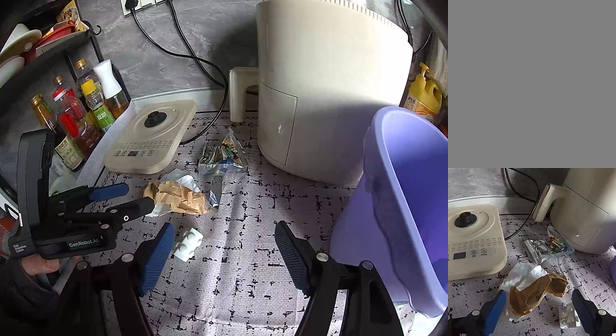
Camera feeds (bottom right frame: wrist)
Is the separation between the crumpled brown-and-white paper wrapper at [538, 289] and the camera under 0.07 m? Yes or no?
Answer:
no
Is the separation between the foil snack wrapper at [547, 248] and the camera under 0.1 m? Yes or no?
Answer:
no
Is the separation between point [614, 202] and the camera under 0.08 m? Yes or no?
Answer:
no
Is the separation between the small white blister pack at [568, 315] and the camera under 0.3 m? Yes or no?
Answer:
yes
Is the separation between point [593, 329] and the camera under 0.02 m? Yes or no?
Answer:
no
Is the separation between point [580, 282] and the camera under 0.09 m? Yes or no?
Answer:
no
